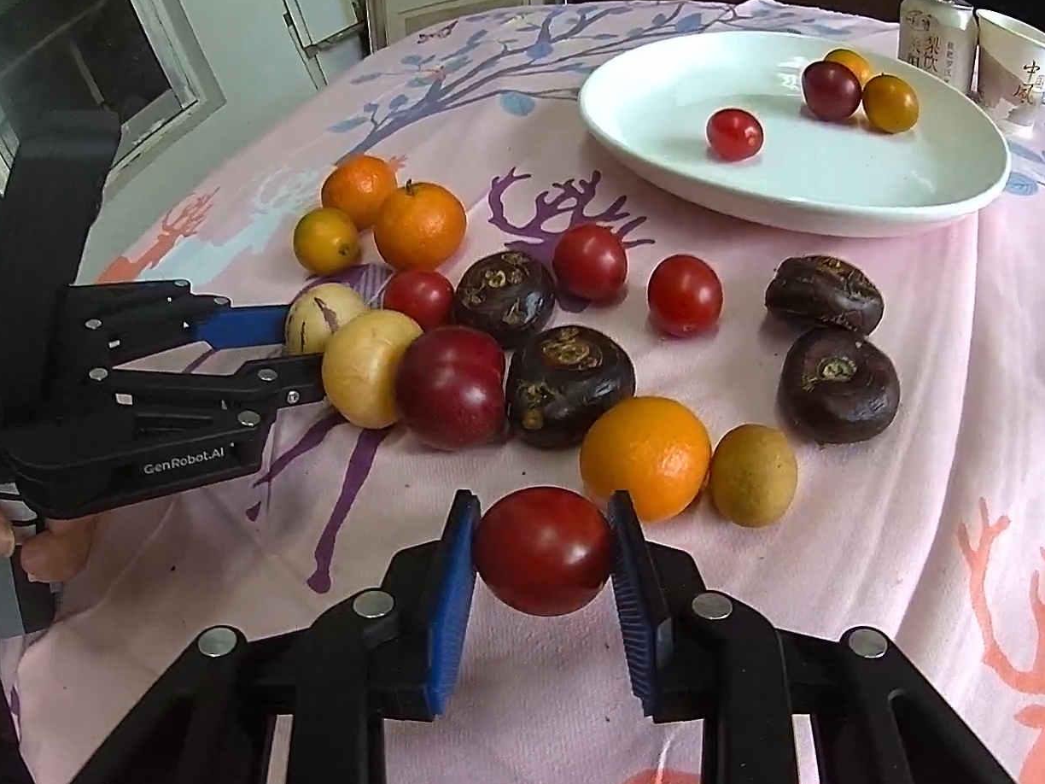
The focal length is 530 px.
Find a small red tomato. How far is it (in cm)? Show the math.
Location: (680, 295)
Endpoints: (677, 254), (692, 335)
Apparent span = sqrt((692 - 677)**2 + (335 - 254)**2) = 82 px
True span ~ 2.9 cm
Distance = focal length * true span / apparent span = 530 * 2.9 / 82 = 18.7 cm
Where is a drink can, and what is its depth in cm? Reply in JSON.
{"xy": [936, 40], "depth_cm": 23.3}
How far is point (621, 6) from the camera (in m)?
0.502
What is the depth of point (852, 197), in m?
0.216
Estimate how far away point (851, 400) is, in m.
0.140
